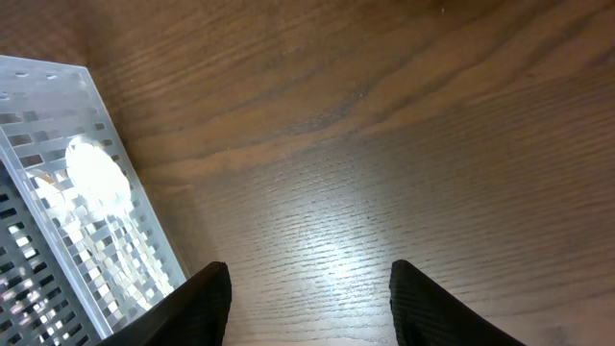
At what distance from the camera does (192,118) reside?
0.243 meters

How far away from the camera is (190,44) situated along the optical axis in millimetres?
227

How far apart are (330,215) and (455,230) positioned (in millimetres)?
92

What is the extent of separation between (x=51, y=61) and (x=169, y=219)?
0.532 feet

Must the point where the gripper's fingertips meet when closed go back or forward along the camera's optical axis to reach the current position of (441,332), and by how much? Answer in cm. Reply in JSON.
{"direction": "back", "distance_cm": 3.3}

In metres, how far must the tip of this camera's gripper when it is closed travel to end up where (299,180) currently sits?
0.148

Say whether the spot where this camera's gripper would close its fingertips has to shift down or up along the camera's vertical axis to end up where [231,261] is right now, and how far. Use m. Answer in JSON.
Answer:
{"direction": "down", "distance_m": 0.045}

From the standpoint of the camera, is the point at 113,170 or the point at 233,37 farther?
the point at 113,170

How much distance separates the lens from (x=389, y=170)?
0.223 m

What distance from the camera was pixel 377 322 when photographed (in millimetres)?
262

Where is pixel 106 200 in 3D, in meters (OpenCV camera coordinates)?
(-0.149, 0.021, 0.232)

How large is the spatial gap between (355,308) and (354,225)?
0.251ft

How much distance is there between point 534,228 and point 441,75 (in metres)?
0.125

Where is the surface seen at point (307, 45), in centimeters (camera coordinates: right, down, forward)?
(0.2, -8.6, 21.1)

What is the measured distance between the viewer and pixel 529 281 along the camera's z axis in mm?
225

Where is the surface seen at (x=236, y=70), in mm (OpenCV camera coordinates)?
(-49, -73, 226)

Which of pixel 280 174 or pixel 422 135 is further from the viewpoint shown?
pixel 280 174

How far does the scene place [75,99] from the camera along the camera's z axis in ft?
0.760

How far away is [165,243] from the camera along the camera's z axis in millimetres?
278

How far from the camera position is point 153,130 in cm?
25.3

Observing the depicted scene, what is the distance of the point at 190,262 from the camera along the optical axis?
0.931ft

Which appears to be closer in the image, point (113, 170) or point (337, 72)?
point (337, 72)

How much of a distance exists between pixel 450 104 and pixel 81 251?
10.16 inches

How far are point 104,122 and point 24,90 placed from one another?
0.057m

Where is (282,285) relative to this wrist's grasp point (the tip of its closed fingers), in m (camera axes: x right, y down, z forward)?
(-0.020, 0.064, 0.176)
